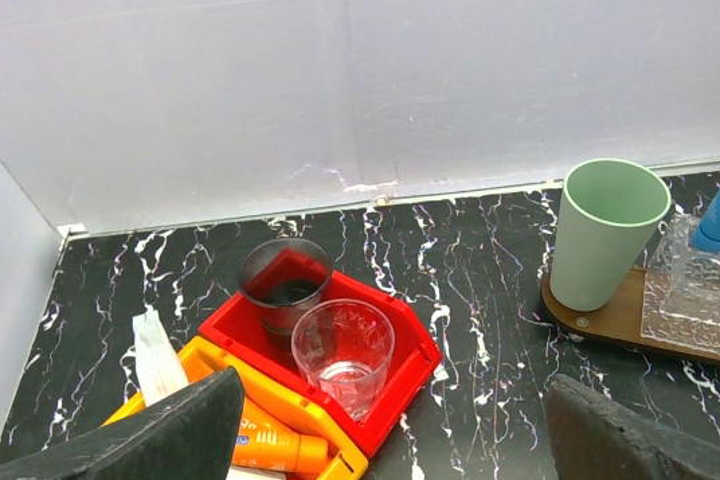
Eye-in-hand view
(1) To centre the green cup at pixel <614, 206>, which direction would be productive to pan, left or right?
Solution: right
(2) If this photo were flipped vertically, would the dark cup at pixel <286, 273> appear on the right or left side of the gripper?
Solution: left
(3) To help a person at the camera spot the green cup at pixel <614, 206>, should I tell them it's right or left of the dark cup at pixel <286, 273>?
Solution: right
